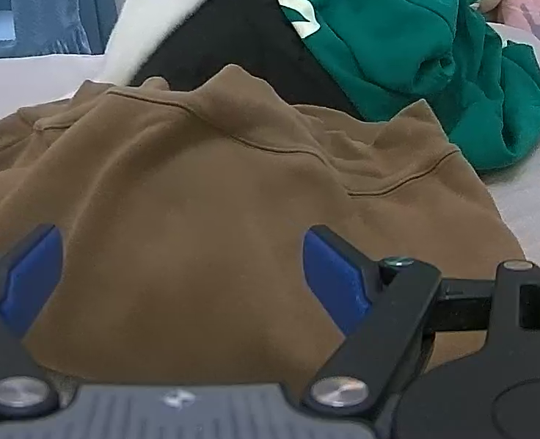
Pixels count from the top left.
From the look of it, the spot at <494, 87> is 63.1 cm from the camera.
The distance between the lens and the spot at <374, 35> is 56.1 cm.
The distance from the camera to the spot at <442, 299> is 9.5 cm.
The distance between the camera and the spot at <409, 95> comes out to 55.5 cm.
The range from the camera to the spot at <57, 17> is 161.5 cm.
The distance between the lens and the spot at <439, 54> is 54.8 cm.
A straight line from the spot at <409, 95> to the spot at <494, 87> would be 15.7 cm long.
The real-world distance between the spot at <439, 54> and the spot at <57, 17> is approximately 146.5 cm.
